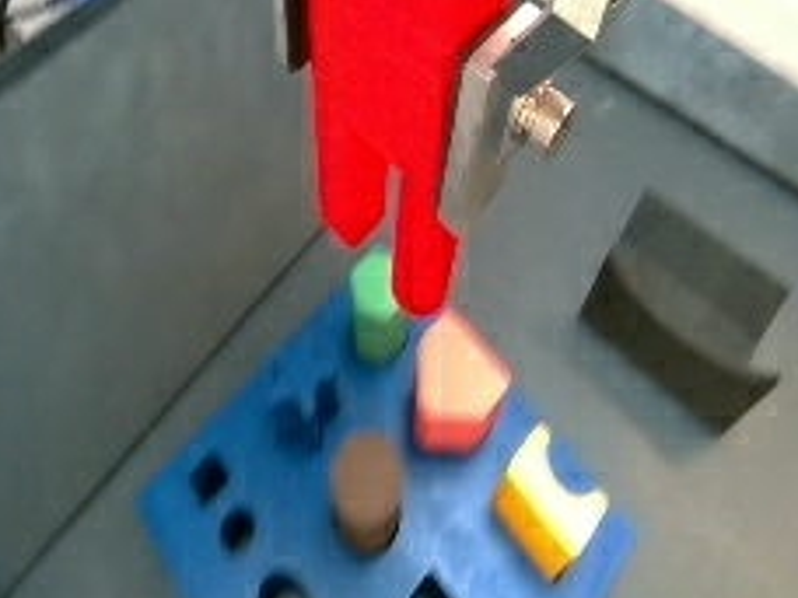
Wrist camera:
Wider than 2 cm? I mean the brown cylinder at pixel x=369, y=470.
Yes.
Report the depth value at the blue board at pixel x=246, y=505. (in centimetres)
About 35 cm.
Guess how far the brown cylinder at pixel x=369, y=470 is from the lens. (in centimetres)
It's 31 cm away.
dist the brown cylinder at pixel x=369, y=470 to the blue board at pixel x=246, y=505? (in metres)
I'd say 0.09 m.
